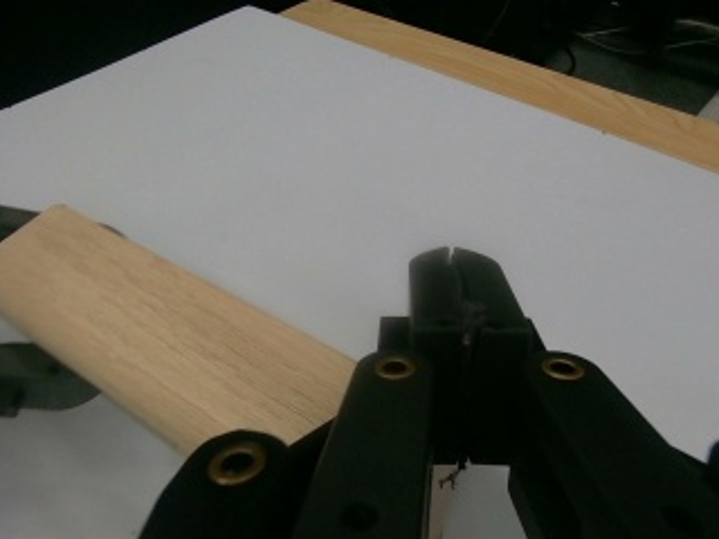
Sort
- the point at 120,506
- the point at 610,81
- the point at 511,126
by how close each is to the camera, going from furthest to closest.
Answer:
the point at 610,81, the point at 511,126, the point at 120,506

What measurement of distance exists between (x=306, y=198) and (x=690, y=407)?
0.237 meters

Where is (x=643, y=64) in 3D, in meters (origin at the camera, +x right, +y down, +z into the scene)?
(0.921, -0.667, 1.499)

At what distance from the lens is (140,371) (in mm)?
109

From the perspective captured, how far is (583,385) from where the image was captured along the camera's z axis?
2.61 inches

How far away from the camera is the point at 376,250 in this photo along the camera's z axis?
28.0 centimetres

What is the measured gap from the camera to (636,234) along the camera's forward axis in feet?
0.883

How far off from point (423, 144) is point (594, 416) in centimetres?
30.2

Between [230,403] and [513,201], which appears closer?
[230,403]

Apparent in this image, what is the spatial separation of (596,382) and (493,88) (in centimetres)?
39.9

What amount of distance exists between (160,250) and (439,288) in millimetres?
246

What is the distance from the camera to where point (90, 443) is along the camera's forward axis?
0.222 metres

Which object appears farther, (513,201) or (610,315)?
(513,201)

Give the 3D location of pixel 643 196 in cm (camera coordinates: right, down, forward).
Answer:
(17.7, -4.5, 28.8)

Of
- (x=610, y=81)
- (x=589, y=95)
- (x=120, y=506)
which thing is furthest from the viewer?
(x=610, y=81)

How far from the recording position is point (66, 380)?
0.432ft

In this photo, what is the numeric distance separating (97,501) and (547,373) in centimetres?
20.6

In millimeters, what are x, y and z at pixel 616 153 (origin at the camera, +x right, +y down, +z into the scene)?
(175, -79, 317)

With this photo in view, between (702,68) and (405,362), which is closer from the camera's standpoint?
(405,362)

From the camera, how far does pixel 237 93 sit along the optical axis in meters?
0.408

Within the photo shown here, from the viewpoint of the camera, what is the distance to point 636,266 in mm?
254

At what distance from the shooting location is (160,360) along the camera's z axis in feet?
0.363

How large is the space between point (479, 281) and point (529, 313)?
0.542ft
